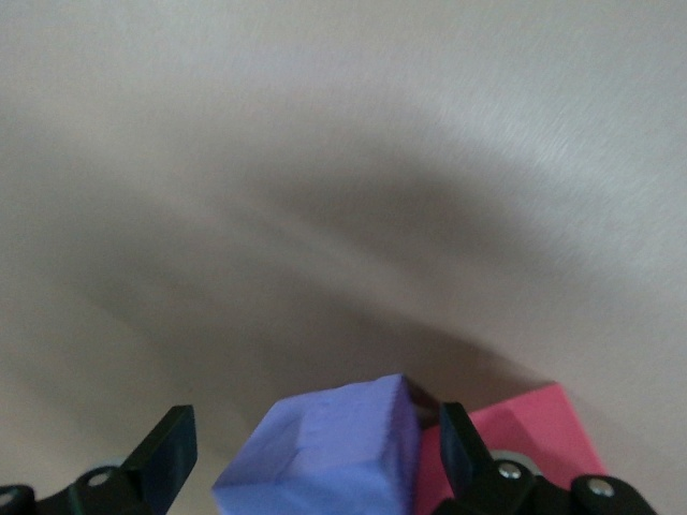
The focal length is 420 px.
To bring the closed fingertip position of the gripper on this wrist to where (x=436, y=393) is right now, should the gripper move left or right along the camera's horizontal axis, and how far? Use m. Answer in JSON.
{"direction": "right", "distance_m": 0.049}

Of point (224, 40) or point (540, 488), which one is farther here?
point (224, 40)

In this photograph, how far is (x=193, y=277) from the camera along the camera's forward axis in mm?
193

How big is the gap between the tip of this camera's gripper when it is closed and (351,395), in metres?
0.01

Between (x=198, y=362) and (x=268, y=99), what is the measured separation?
0.418 ft

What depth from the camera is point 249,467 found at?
13.8cm

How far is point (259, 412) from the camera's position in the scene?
0.20m

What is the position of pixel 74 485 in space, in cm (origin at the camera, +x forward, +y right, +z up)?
(10.1, -6.7, -5.6)

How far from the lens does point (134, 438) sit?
0.22 m

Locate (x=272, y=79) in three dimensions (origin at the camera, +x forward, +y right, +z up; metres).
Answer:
(0.165, -0.030, 0.072)

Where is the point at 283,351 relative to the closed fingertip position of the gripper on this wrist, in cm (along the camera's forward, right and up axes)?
(2.5, -1.7, 1.8)

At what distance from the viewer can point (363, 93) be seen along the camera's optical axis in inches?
6.18

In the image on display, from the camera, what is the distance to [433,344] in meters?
0.17

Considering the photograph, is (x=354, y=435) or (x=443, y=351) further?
(x=443, y=351)

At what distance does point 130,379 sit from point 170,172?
0.11 metres

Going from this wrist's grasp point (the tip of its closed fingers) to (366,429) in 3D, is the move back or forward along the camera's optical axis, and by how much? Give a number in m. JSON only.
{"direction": "back", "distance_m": 0.027}

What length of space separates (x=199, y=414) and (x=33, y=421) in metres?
0.12

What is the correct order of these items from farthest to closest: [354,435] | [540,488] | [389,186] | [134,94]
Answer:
[134,94]
[389,186]
[354,435]
[540,488]

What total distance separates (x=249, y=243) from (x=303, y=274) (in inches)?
1.09

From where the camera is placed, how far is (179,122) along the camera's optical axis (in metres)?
0.18

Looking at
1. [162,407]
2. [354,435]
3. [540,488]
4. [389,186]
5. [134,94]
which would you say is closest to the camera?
[540,488]

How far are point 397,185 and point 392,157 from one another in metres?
0.01

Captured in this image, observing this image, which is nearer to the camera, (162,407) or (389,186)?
(389,186)

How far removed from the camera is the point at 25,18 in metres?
0.19

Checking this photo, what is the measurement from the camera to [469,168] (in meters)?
0.15

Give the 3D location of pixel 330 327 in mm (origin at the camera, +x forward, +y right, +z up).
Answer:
(180, -7, -30)

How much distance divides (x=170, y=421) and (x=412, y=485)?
84 mm
